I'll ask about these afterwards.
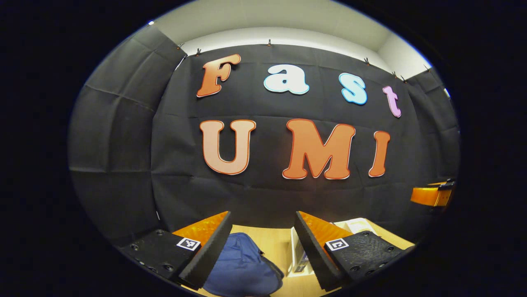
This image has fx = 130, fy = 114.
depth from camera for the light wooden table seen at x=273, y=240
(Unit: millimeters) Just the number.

555

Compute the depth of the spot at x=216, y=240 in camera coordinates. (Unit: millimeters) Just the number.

77

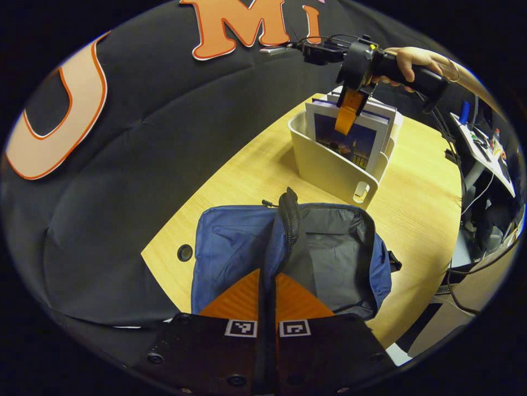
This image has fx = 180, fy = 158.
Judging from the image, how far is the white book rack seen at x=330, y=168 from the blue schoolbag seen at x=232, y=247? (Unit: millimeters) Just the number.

287

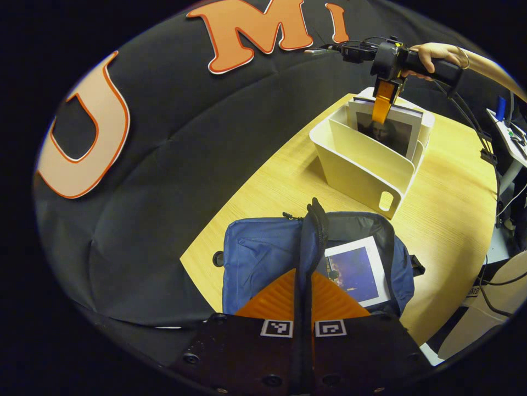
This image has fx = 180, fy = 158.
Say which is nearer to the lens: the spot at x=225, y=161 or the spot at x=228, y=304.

spot at x=228, y=304

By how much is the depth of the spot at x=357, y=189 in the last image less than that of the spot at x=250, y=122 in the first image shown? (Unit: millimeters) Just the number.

253

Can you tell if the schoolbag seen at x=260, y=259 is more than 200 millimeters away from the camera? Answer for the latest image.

Yes.

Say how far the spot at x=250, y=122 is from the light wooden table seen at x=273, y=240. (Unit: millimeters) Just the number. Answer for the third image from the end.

727

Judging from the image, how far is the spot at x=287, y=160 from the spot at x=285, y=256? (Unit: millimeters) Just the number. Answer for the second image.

468

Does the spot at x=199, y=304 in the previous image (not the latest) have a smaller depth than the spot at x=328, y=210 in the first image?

Yes.

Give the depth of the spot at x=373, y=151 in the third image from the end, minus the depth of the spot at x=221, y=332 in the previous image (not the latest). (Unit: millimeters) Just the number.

525

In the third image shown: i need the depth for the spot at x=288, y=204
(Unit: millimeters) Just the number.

514

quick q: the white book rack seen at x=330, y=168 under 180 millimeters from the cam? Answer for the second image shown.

No.

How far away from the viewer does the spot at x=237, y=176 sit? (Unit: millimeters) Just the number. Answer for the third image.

575

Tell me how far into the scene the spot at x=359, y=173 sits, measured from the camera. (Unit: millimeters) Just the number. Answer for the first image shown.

595

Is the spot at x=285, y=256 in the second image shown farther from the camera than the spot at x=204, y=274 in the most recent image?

No.

